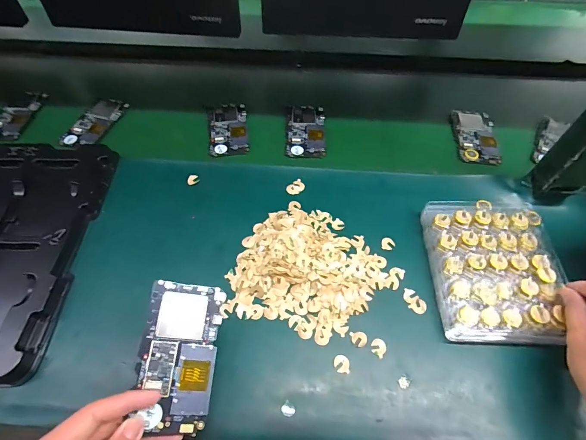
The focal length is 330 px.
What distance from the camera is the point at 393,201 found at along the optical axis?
1.600ft

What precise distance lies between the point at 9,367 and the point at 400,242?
0.465 metres

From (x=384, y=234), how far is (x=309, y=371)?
203 millimetres

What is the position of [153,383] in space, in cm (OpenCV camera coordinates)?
(-12.0, 14.0, 28.7)

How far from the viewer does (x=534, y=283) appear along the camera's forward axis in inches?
15.23

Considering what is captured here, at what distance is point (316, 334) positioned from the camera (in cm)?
38.3

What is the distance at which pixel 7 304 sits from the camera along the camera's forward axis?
380mm

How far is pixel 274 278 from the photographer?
1.330 feet

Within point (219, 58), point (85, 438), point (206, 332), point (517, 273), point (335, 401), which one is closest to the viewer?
point (85, 438)

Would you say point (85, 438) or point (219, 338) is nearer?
point (85, 438)

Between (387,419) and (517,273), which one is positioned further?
(517,273)

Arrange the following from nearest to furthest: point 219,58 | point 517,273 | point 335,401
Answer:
point 335,401, point 517,273, point 219,58

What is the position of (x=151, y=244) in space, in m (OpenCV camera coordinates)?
(-0.183, 0.031, 0.431)

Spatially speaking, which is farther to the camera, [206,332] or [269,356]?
[269,356]

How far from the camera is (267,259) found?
0.426 m

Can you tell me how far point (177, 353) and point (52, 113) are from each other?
566 millimetres

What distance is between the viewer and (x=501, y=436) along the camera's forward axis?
332mm

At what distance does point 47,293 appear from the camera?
0.388 meters

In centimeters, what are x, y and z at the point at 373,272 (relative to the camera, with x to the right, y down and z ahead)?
(10.2, 6.6, 42.4)

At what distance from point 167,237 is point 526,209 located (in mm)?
496

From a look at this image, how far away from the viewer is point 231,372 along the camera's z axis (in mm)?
361

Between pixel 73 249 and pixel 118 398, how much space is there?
0.798ft

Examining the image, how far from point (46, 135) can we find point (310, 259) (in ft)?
1.793
